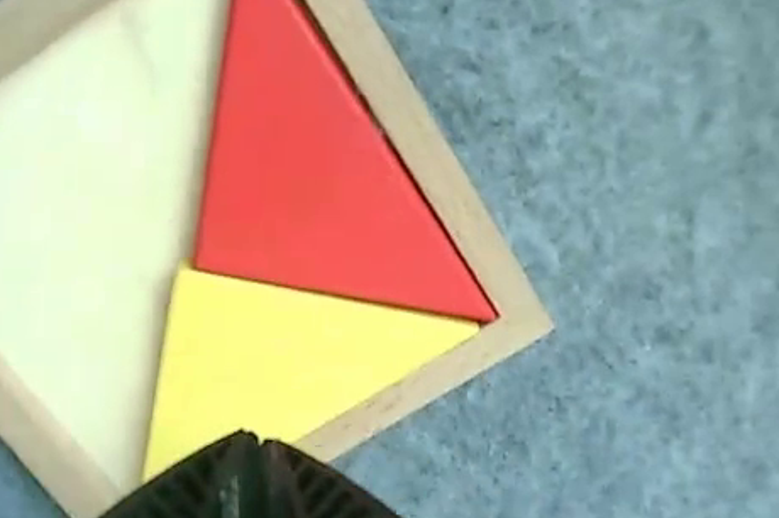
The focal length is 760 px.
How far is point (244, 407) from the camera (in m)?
0.172
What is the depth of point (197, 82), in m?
0.158
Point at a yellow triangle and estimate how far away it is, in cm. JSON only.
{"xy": [271, 361], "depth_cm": 16.9}
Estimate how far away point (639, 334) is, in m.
0.180
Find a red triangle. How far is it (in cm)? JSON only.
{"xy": [312, 205], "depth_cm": 15.9}
